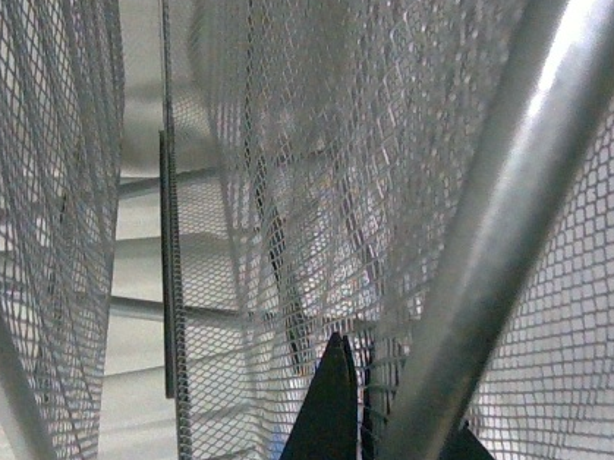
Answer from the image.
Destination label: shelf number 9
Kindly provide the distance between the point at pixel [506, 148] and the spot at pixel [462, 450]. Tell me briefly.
3.6 cm or so.
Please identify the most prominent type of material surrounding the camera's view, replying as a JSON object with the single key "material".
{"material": "mesh"}
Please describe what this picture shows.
The picture shows a close view through layers of grey mesh, with a thick silver-grey tube crossing the foreground, dark pointed shapes at the bottom edge and pale surfaces beyond the mesh.
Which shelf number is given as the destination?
Shelf number 9
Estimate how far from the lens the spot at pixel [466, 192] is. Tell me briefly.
Close to 6.2 cm.
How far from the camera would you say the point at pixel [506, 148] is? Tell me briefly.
Roughly 5.8 cm from the viewpoint.
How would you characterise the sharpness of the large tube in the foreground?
Somewhat blurred
